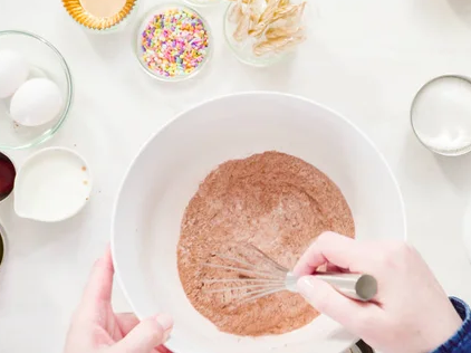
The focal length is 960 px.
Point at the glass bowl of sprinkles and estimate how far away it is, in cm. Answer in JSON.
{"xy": [173, 43], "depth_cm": 99.6}
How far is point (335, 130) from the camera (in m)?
0.92
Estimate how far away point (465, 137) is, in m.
0.99
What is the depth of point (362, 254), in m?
0.83
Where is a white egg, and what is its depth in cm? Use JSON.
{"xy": [36, 102], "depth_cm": 96.0}
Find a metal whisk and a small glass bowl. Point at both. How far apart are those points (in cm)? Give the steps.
Metal whisk: pixel (275, 276), depth ~ 92.6 cm
Small glass bowl: pixel (453, 113), depth ~ 99.2 cm
Offset in the image plane ~ 24.4 cm
Depth offset = 99.2 - 92.6 = 6.6 cm
Straight-line distance = sqrt(offset in the image plane**2 + depth offset**2) = sqrt(24.4**2 + 6.6**2) = 25.3 cm
